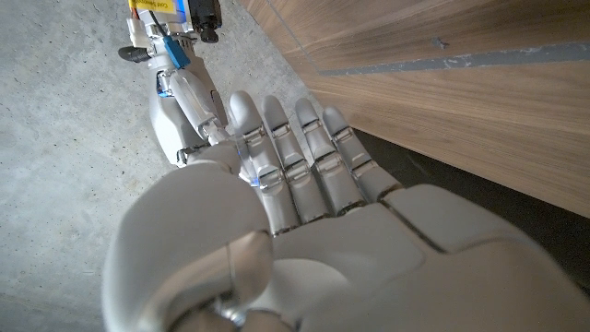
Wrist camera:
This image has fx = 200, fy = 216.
**Depth of the surface at (157, 25) from the viewer in inches?**
~8.0 inches

**How far is the surface at (191, 105) from me, looking through this camera in inches?**
~7.5 inches

**Okay, the surface at (114, 107) versus the surface at (284, 17): which one's closer to the camera?**
the surface at (284, 17)

**In the actual world, the surface at (114, 107) is how far from the surface at (129, 132) in inches?**
~3.3 inches

